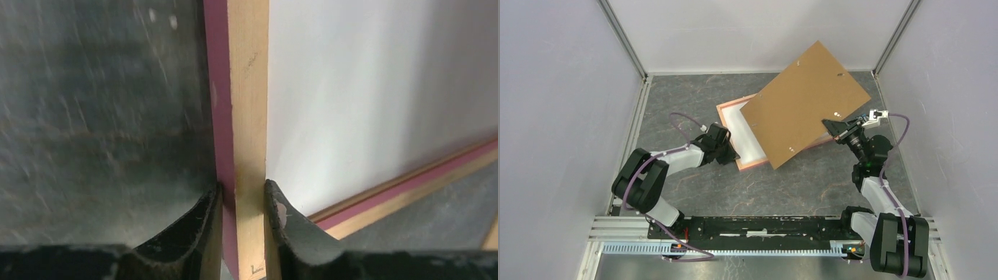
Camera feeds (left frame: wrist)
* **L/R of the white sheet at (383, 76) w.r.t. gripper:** Right.
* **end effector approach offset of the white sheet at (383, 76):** 64 millimeters.
